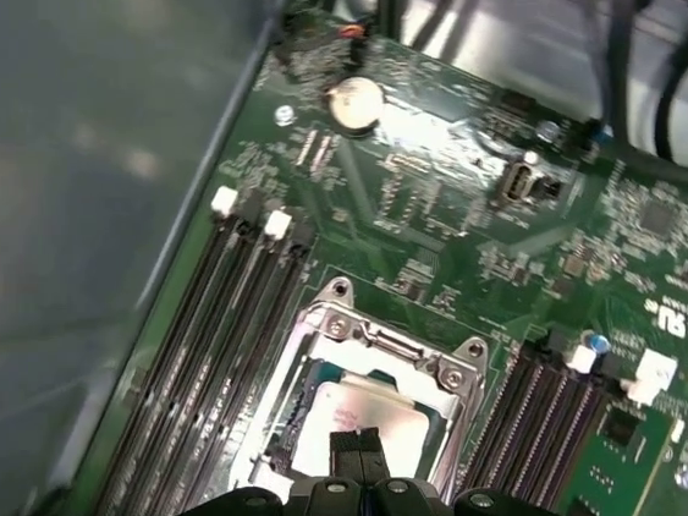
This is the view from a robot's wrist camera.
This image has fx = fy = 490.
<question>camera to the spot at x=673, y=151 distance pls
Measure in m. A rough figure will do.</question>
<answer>0.20 m</answer>
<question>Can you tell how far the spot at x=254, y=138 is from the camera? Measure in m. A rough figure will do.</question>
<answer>0.19 m</answer>
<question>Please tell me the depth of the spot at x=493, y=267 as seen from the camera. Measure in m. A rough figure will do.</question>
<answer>0.19 m</answer>
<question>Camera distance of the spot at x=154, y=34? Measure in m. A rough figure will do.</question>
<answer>0.11 m</answer>
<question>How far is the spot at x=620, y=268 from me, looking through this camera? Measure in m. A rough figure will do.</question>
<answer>0.19 m</answer>
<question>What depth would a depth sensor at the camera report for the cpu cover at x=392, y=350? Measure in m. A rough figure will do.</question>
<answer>0.18 m</answer>
